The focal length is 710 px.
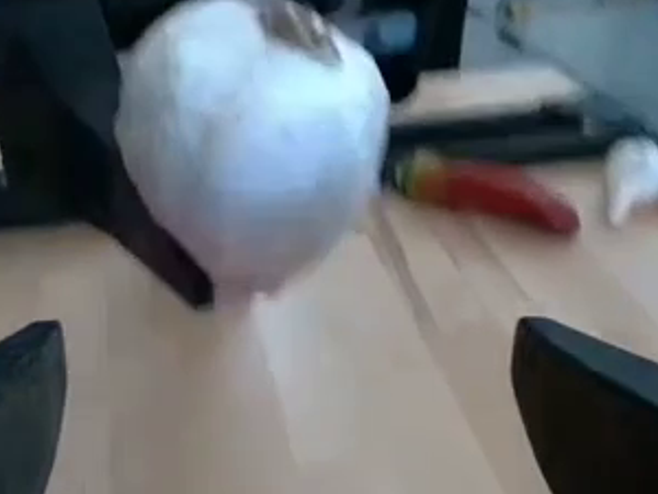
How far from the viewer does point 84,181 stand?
0.527 ft

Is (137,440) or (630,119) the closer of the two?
(137,440)

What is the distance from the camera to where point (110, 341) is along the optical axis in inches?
16.96

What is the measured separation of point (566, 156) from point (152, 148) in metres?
0.56

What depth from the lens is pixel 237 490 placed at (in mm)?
350

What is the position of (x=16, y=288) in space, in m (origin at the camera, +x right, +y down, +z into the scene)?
(-0.217, 0.029, 0.469)

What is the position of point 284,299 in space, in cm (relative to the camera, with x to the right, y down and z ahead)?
(-3.1, 3.4, 47.1)

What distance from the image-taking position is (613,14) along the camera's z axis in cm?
341.7

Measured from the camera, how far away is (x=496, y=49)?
309.4 centimetres

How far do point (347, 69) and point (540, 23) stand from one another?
3480 millimetres

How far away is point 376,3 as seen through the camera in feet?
0.70

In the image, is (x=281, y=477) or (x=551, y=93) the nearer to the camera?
(x=281, y=477)

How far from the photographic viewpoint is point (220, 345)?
1.416 ft

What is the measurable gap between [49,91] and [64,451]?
0.27 meters

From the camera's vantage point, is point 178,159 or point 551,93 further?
point 551,93

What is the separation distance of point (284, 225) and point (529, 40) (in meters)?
3.28

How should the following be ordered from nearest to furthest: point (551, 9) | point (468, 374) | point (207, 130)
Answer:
1. point (207, 130)
2. point (468, 374)
3. point (551, 9)

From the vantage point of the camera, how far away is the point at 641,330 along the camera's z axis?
459 mm

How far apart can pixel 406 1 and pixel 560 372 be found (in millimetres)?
148

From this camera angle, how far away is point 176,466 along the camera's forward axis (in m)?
0.36

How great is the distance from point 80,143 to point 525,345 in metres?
0.10

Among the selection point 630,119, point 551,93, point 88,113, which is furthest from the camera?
point 551,93

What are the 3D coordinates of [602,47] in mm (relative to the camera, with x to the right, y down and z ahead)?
(1087, -814, 3106)
